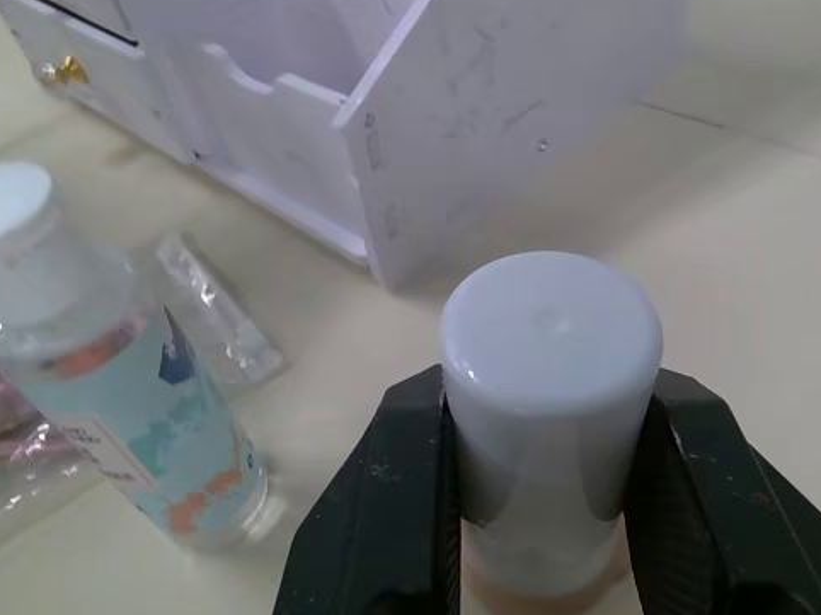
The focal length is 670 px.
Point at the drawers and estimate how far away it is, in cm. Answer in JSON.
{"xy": [50, 24], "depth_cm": 27.4}
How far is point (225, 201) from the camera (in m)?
0.248
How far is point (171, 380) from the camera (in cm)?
13.1
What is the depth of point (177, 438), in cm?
13.6
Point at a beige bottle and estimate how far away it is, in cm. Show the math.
Position in the image: (552, 414)
Endpoints: (455, 424), (641, 424)
Apparent size = 641 - 455 = 186 px
Real size ≈ 2.1 cm
Depth = focal length * real size / apparent size = 670 * 2.1 / 186 = 7.6 cm
